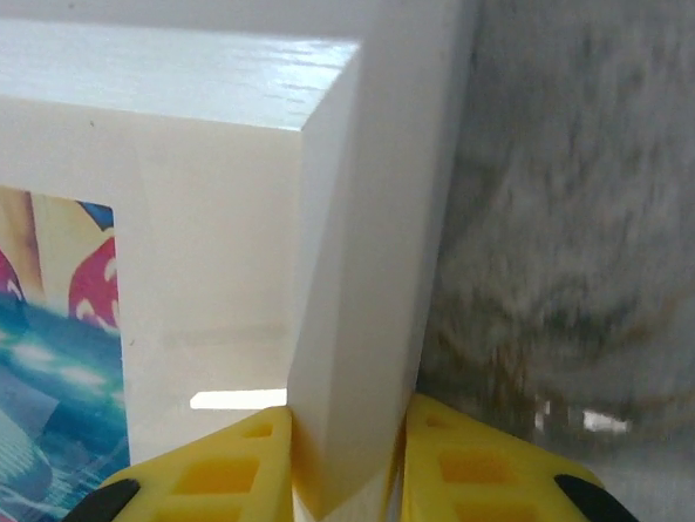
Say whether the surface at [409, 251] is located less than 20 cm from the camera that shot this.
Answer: Yes
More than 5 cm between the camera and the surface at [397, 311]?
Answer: Yes
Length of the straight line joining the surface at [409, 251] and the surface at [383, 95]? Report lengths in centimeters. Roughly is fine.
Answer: I get 3 cm.
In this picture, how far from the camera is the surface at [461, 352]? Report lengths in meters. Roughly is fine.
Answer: Maybe 0.09 m.
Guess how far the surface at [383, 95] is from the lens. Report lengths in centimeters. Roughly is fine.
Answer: 8 cm from the camera.
